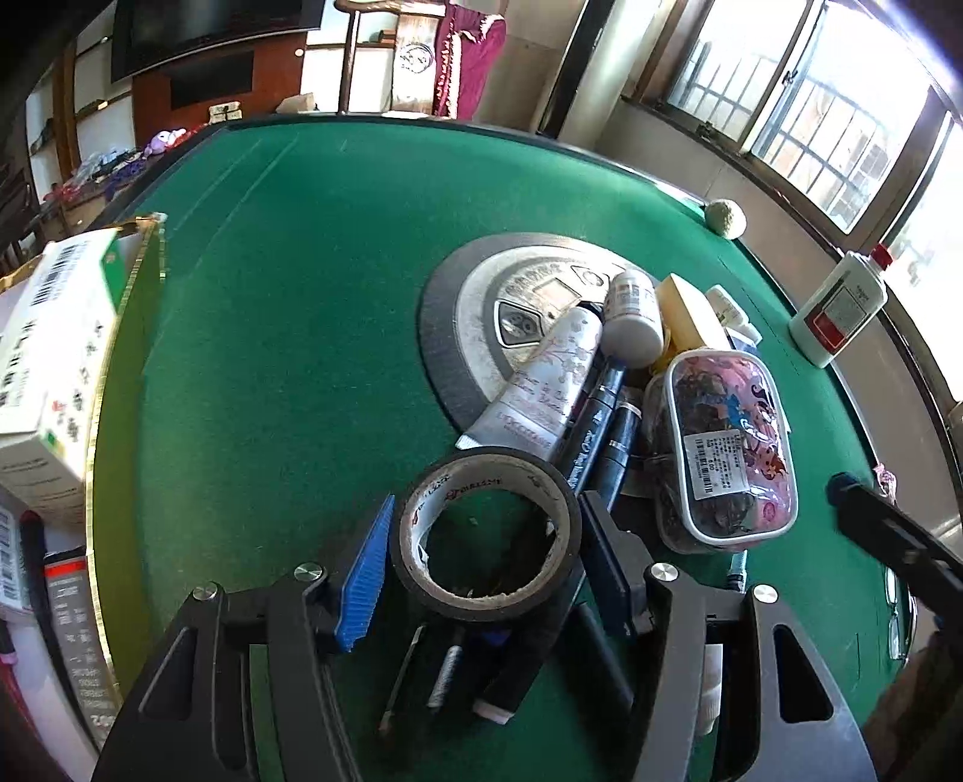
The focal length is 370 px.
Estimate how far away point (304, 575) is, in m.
0.07
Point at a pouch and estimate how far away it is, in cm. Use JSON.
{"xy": [729, 440], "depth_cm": 13.4}
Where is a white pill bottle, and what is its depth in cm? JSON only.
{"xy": [629, 313], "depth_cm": 18.0}
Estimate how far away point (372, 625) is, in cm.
10.6
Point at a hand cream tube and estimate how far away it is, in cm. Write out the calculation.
Pixel: (548, 379)
Endpoints: (516, 371), (572, 416)
Apparent span = sqrt((572 - 516)^2 + (416 - 371)^2) = 72 px
Real span: about 3.5 cm
Distance from the camera = focal length * real span / apparent span = 370 * 3.5 / 72 = 18.0 cm
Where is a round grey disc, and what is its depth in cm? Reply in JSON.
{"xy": [476, 301], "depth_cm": 20.1}
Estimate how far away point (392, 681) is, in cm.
9.7
